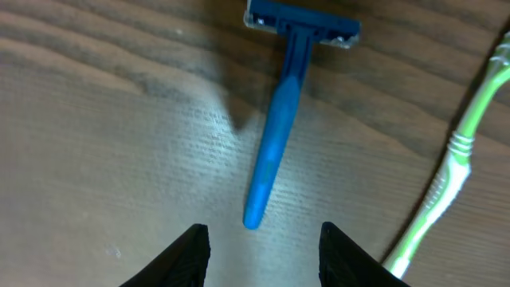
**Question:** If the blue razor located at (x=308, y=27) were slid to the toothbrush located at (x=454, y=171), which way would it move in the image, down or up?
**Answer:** down

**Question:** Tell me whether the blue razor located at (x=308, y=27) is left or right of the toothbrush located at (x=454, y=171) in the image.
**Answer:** left

